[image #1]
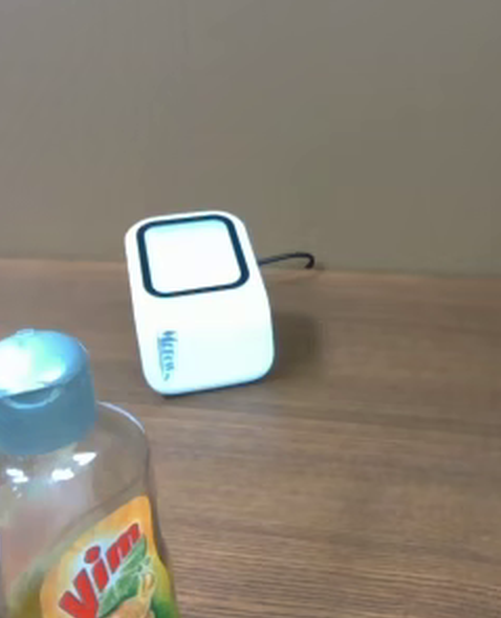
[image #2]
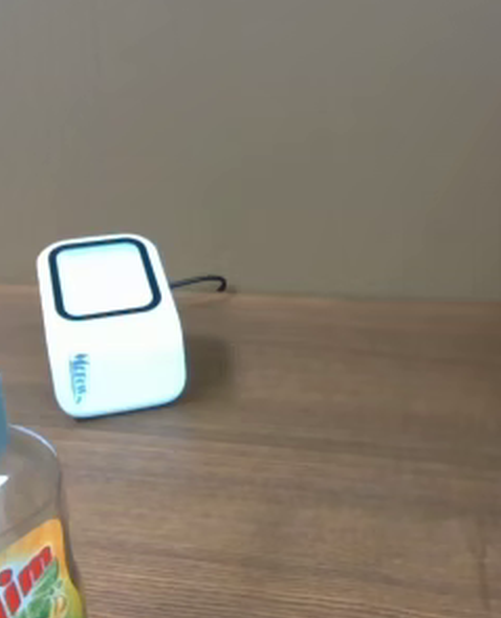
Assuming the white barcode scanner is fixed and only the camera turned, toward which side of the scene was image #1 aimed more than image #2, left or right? Left
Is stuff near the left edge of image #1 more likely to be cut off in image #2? Yes
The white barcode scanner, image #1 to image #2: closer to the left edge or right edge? Left edge
